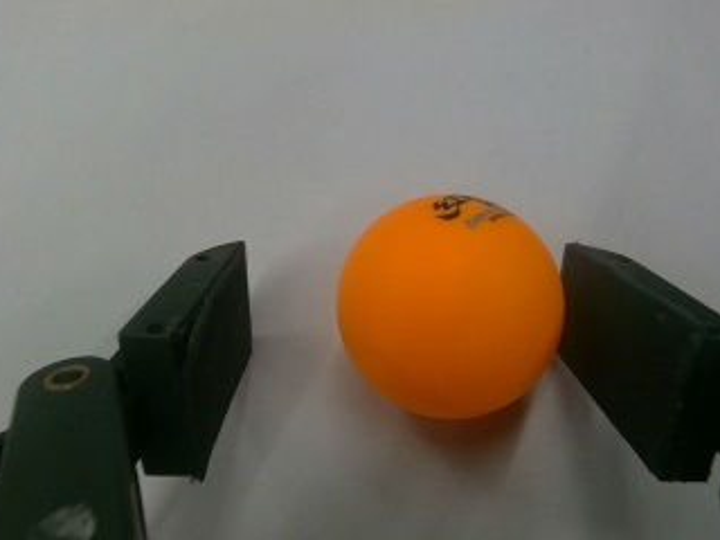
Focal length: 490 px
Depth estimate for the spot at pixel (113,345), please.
10.3 cm.
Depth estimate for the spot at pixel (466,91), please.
14.5 cm.
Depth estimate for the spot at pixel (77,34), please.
14.9 cm.
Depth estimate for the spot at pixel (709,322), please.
6.5 cm.
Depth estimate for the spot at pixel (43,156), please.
12.6 cm.
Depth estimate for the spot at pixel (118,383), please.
6.2 cm.
